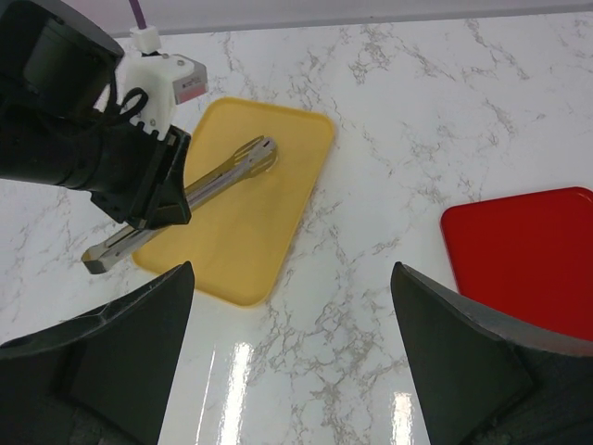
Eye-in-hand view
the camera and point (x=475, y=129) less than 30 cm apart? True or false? False.
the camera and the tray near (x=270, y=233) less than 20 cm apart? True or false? False.
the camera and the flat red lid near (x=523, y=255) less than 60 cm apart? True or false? True.
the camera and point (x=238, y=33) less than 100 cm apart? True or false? True.
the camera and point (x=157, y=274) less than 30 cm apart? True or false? False.
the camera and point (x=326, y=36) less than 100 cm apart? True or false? True.
